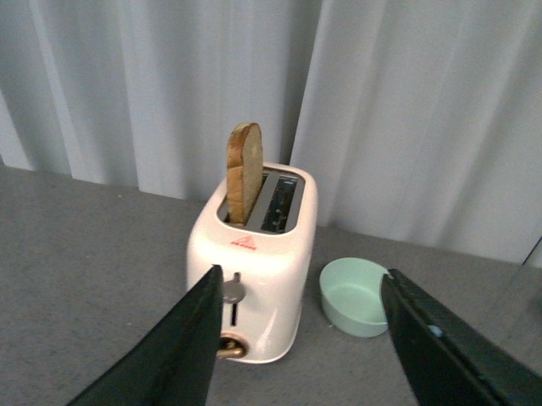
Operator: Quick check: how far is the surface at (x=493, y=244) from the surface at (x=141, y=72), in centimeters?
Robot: It's about 70.5 cm.
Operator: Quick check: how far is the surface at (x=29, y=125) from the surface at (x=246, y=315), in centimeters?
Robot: It's about 65.7 cm.
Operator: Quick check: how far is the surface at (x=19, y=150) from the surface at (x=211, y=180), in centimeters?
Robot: It's about 42.5 cm.
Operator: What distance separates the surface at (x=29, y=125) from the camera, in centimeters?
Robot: Roughly 69.4 cm from the viewpoint.
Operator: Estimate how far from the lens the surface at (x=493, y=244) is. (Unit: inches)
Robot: It's roughly 24.9 in from the lens.
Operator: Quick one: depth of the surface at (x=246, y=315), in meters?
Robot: I'd estimate 0.336 m.
